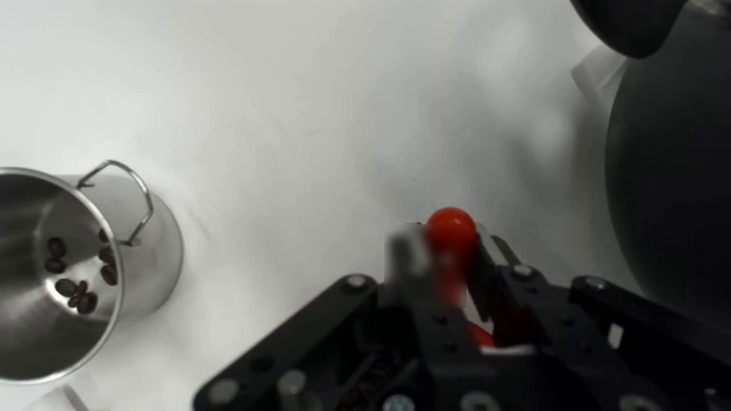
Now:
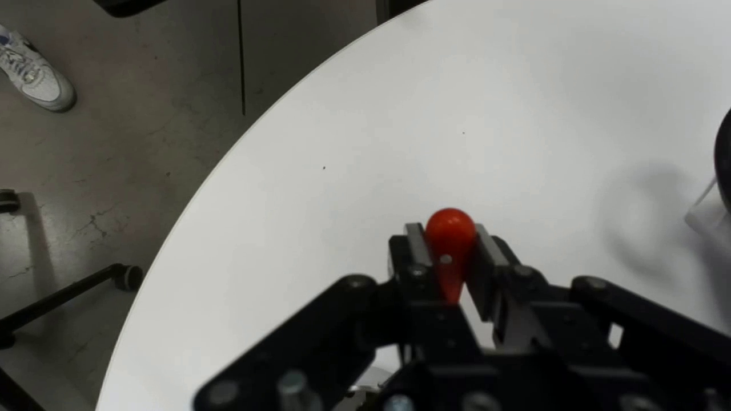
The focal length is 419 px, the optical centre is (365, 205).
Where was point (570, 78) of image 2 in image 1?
out of view
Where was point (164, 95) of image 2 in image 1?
out of view
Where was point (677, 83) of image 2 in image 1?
out of view
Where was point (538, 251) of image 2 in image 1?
[363, 75]
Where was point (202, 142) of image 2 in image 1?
out of view
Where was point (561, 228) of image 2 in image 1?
[401, 49]
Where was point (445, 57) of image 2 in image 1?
out of view
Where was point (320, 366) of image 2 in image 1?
on the gripper
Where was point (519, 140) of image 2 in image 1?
out of view
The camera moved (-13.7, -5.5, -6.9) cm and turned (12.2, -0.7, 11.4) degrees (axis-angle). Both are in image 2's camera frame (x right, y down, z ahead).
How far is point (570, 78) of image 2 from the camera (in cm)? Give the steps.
In image 1: out of view, so can't triangulate
Estimated depth ≈ 33.1 cm
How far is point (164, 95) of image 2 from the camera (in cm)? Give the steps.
In image 1: out of view, so can't triangulate
Estimated depth ≈ 114.1 cm
